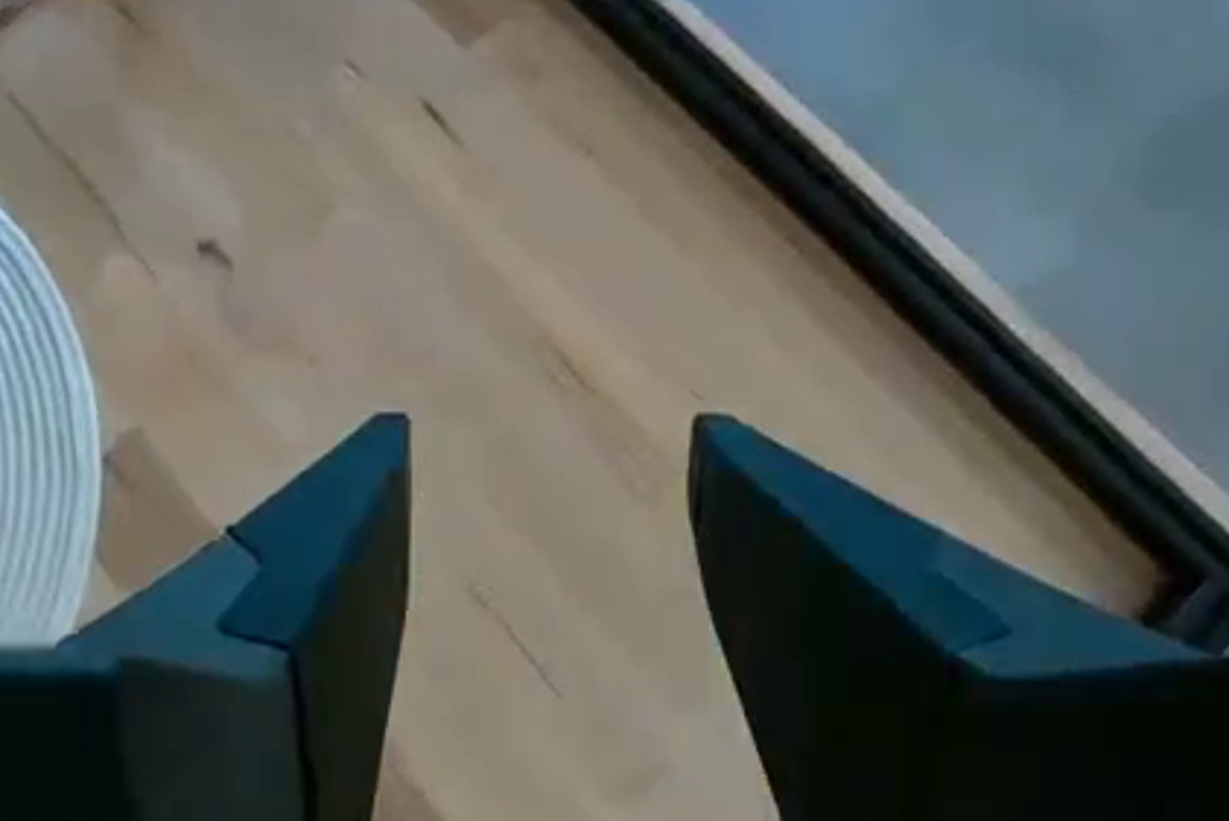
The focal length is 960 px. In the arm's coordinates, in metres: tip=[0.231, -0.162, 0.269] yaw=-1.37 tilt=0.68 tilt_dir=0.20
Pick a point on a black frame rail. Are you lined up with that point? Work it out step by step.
Black frame rail: pixel (1218, 597)
Where the gripper would land, going straight down: (506, 567)
Offset right in the image ≈ 0.276 m
Offset up in the image ≈ -0.011 m
Image right, in the arm's axes = (cos(yaw), sin(yaw)) = (cos(-1.37), sin(-1.37)) = (0.199, -0.980)
Image up, in the arm's axes = (-sin(yaw), cos(yaw)) = (0.980, 0.199)
Move = offset right × image right + offset up × image up = 0.276 × (0.199, -0.980) + (-0.011) × (0.980, 0.199) = (0.044, -0.273) m
New position = tip + move = (0.231, -0.162) + (0.044, -0.273) = (0.275, -0.435) m
Distance to move = √(0.044² + (-0.273)²) = 0.277 m
Lined up (within 0.02 m)? 0.277 ≥ 0.02, so no
